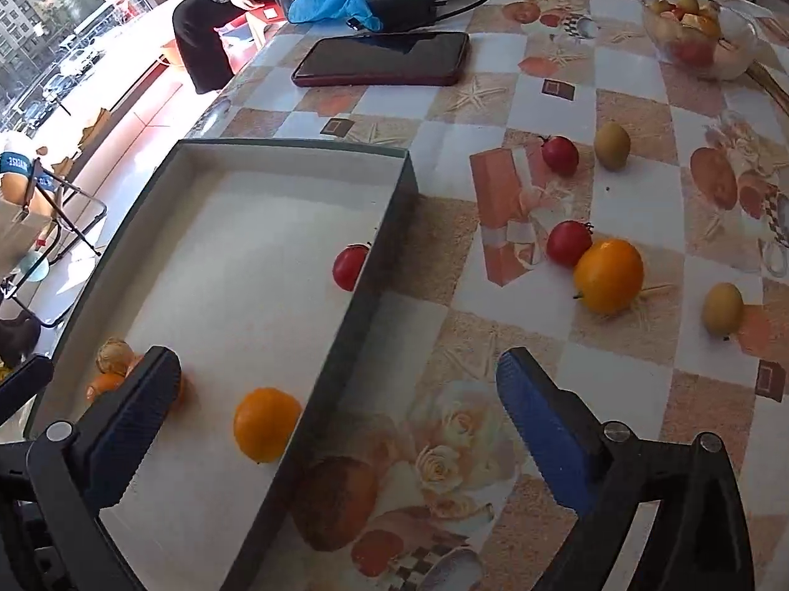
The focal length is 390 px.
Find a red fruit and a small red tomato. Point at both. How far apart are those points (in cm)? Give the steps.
Red fruit: at (571, 239), depth ≈ 16.4 cm
Small red tomato: at (349, 259), depth ≈ 19.9 cm
Difference in the image plane ≈ 10.8 cm
Depth difference = 19.9 - 16.4 = 3.5 cm
Straight-line distance = √(difference in the image plane² + depth difference²) = √(10.8² + 3.5²) = 11.4 cm
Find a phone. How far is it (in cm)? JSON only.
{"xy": [380, 58], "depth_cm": 31.7}
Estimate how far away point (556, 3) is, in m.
0.297
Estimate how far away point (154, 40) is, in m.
1.564
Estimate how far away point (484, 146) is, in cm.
23.4
